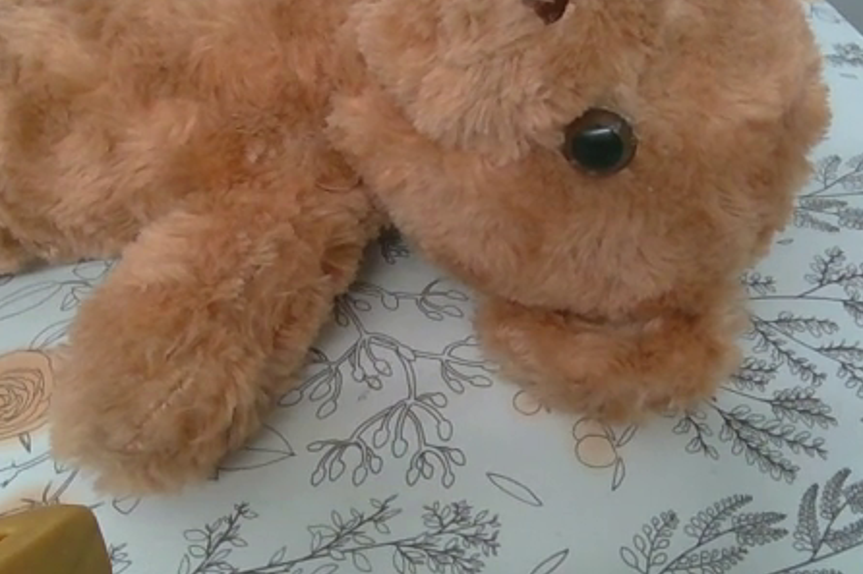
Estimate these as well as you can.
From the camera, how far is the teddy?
0.168 m
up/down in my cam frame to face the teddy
up
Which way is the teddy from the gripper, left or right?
left
